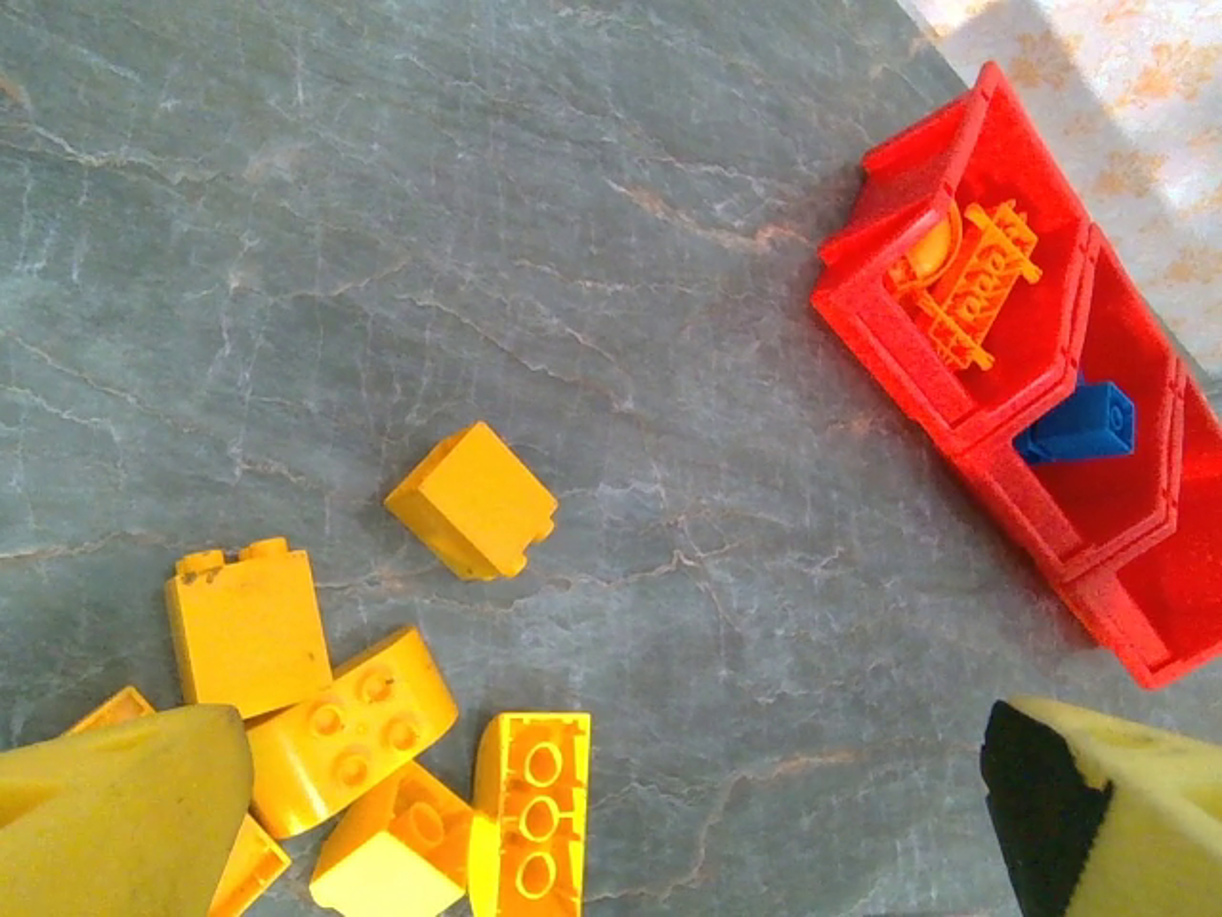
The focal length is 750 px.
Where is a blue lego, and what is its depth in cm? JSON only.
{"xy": [1093, 425], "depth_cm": 41.1}
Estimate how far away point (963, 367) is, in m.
0.404
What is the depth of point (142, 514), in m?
0.207
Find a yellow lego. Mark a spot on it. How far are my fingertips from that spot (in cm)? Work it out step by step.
Where the fingertips would meet: pixel (611, 738), depth: about 9.4 cm
Yellow lego: pixel (468, 501), depth: about 23.0 cm
Forward = object depth - fingertip depth = 23.0 - 9.4 = 13.6 cm
Right of the fingertips: about -4.2 cm
Down from the fingertips: about -2.2 cm
Straight-line distance = sqrt(forward^2 + right^2 + down^2) = sqrt(13.6^2 + (-4.2)^2 + (-2.2)^2) = 14.4 cm
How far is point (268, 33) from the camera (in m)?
0.255
